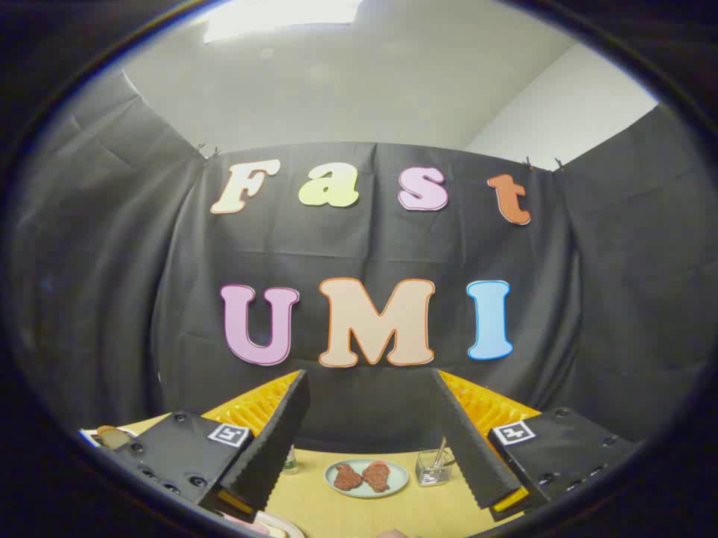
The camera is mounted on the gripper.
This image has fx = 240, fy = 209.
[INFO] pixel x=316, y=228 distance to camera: 77.2 centimetres.
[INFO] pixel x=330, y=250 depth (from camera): 75.0 centimetres.
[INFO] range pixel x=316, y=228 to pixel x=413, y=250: 31.8 centimetres.
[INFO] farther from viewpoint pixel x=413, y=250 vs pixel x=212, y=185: Pixel x=212, y=185.
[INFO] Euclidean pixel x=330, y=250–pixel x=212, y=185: 64.3 centimetres.
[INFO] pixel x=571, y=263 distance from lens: 68.0 centimetres.
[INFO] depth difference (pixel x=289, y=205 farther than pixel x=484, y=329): 14.5 centimetres.
